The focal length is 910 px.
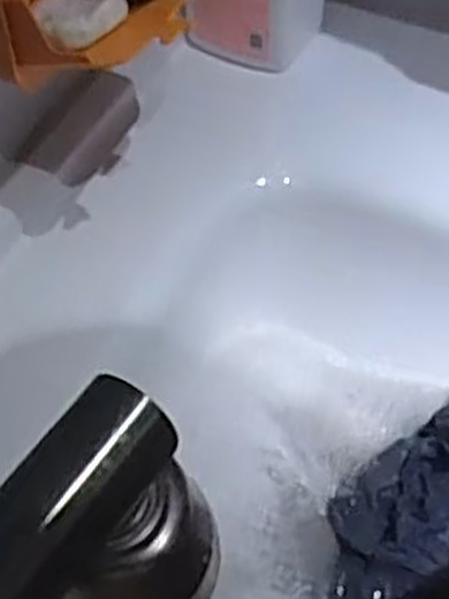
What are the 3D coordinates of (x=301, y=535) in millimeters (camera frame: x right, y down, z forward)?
(41, 129, 522)

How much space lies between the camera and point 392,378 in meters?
0.582

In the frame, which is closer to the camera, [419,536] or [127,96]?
[419,536]

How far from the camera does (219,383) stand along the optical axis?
1.859 feet

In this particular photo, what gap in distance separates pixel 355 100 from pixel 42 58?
10.28 inches

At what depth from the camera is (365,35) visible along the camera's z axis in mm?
644

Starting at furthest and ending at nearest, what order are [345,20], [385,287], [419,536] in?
[345,20]
[385,287]
[419,536]

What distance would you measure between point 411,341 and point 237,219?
13.0 cm

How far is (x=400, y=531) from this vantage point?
0.514 metres

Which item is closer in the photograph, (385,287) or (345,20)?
(385,287)

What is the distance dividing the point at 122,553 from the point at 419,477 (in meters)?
0.325

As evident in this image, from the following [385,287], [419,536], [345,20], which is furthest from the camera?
[345,20]

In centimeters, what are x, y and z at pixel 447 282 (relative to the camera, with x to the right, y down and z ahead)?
(13.2, -1.1, 56.0)

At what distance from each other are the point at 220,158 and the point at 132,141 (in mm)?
59

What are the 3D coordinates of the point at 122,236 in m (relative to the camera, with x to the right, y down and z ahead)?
(-0.063, -0.039, 0.558)

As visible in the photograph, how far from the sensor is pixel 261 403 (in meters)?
0.567

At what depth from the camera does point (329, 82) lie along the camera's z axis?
2.033ft

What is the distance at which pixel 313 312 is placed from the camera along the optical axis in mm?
584

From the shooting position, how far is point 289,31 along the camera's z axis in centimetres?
60.9

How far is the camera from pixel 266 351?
586 millimetres

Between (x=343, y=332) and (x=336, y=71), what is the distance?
0.589 feet

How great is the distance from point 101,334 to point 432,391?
206 mm

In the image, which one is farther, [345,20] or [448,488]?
[345,20]
